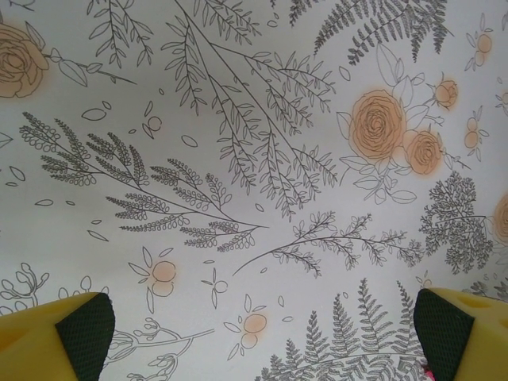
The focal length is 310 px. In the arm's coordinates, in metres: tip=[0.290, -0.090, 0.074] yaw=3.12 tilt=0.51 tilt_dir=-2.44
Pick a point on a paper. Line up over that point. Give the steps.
Paper: at (259, 171)
Spot straight below the gripper: (212, 247)
Offset right in the picture ≈ 0.025 m
Offset up in the picture ≈ 0.037 m
Picture right, in the arm's axes = (cos(yaw), sin(yaw)) = (cos(3.12), sin(3.12)) = (-1.000, 0.022)
Picture up, in the arm's axes = (-sin(yaw), cos(yaw)) = (-0.022, -1.000)
Move = offset right · picture right + offset up · picture up = 0.025 · (-1.000, 0.022) + 0.037 · (-0.022, -1.000) = (-0.026, -0.036) m
New position = tip + move = (0.290, -0.090) + (-0.026, -0.036) = (0.264, -0.126) m
Length of the move = √((-0.026)² + (-0.036)²) = 0.044 m
Lined up already (within 0.02 m)? 0.044 ≥ 0.02, so no
